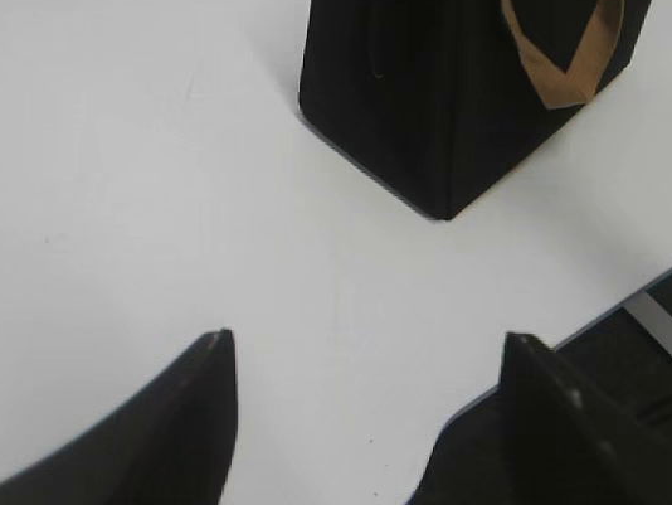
Between the spot at (253,54) and the spot at (544,221), the object deeper in the scene is the spot at (253,54).
From the lens, the spot at (331,40) is about 405 millimeters away.
Comparing the spot at (194,183) with the spot at (125,349), the object at greater depth is the spot at (194,183).
In this image, the depth of the spot at (57,239) is roughly 412 millimeters.
The depth of the spot at (568,204) is 437 millimeters.
